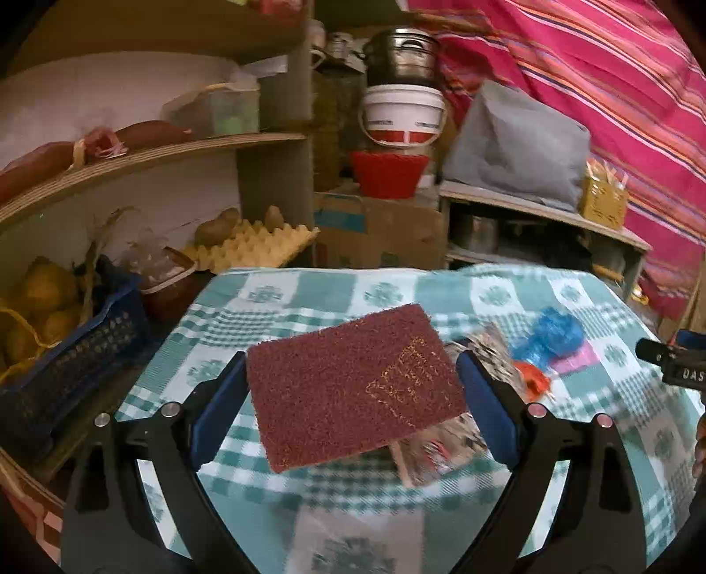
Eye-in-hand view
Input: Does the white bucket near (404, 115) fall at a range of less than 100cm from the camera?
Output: yes
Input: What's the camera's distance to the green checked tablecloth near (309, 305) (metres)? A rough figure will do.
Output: 0.33
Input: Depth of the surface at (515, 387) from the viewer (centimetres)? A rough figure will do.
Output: 16
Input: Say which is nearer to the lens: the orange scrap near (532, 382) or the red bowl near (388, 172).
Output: orange scrap
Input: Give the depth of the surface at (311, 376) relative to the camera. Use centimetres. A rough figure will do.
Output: 10
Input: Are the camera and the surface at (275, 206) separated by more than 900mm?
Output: no
